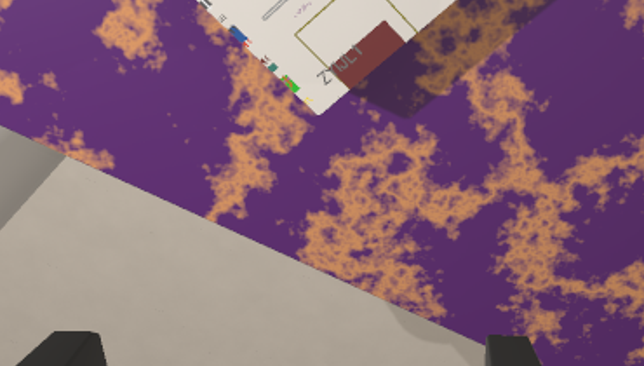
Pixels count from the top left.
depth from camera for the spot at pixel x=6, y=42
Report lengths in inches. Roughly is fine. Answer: 12 in from the camera.
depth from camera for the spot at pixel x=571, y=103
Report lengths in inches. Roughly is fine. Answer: 11 in from the camera.
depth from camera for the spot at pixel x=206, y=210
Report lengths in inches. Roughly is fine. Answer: 13 in from the camera.
